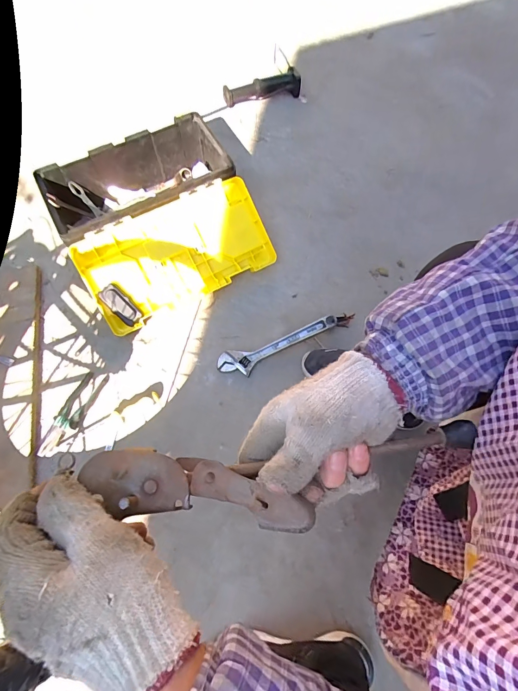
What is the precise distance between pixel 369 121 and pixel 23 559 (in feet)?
4.423

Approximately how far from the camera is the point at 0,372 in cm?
79.4

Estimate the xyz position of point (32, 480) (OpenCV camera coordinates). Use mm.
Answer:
(-468, 278, 721)

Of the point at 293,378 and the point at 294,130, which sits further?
the point at 294,130

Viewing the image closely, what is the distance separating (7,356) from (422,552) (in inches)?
35.39

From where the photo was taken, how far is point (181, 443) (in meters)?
0.762

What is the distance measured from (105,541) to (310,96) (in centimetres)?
138.1

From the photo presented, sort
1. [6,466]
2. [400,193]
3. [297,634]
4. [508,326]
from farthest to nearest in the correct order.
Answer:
[400,193], [6,466], [297,634], [508,326]

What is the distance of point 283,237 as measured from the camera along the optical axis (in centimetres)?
94.0

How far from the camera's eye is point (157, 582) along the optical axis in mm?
210

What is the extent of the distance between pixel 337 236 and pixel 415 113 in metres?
0.571

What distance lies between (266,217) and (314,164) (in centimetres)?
26.0

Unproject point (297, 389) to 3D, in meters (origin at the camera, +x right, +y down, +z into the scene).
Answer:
(0.030, 0.035, 0.276)

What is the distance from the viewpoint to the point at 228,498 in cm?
26.0

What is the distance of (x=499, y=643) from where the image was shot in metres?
0.157

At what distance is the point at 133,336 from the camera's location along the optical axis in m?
0.853

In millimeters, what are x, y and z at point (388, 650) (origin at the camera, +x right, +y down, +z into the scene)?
(124, 293, 336)

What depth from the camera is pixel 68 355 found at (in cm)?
83.8

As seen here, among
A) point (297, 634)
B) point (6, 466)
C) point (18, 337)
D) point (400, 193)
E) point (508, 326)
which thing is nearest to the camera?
point (508, 326)

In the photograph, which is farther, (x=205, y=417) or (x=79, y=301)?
(x=79, y=301)

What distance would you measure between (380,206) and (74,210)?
0.828 metres

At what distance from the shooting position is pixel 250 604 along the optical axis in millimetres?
659

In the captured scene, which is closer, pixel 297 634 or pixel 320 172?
pixel 297 634
